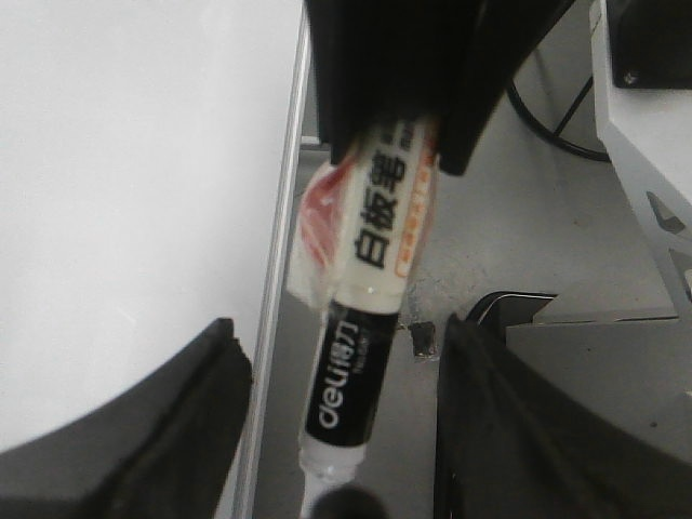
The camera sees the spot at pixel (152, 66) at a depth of 35.0 centimetres.
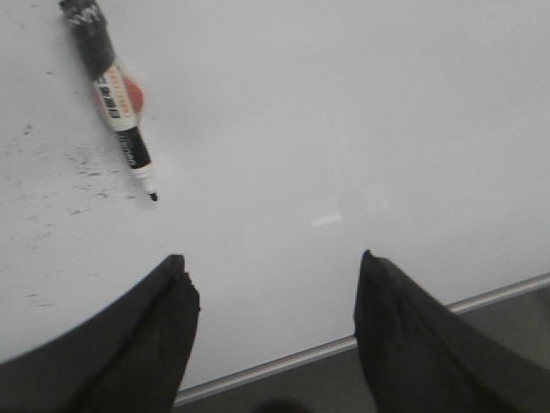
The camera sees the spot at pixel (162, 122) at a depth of 31.2 centimetres.
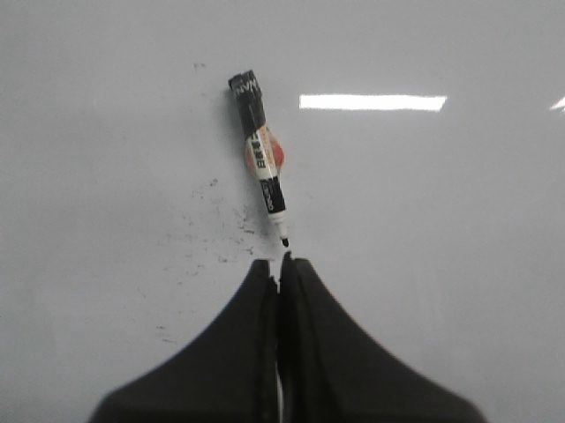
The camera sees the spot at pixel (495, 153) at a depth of 34.8 centimetres.
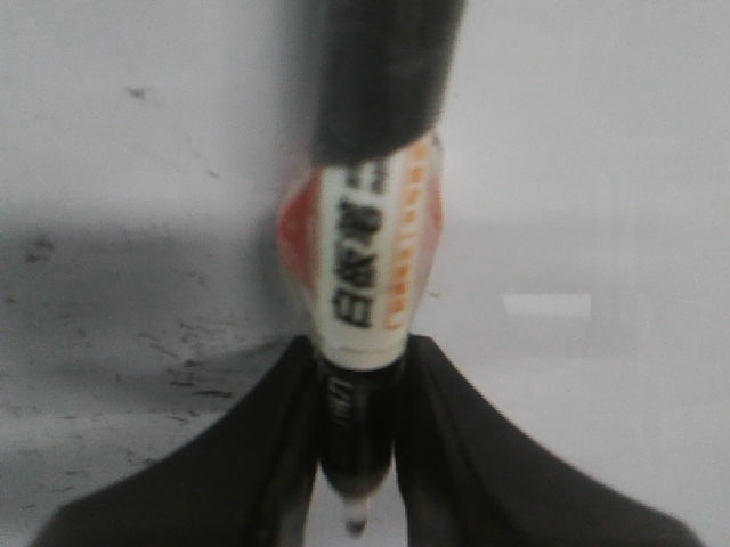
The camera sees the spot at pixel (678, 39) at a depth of 9.1 centimetres.
